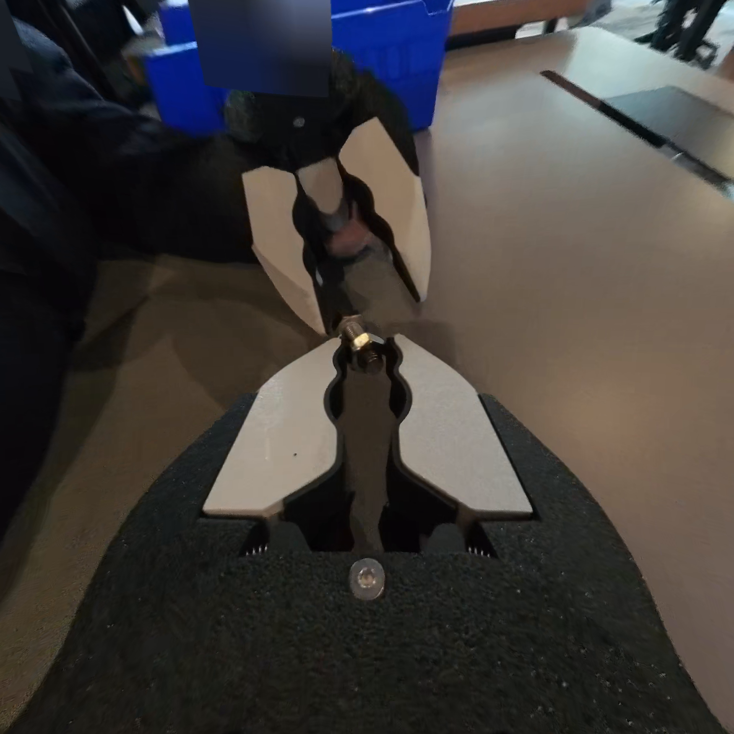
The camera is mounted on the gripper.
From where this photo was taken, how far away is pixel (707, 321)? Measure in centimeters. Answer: 19.9
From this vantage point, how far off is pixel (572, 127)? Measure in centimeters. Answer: 34.6
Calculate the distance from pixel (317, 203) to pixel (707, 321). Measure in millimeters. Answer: 258
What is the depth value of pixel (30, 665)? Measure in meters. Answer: 0.131
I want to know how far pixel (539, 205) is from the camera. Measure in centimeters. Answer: 27.5
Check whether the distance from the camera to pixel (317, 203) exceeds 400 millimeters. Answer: No.
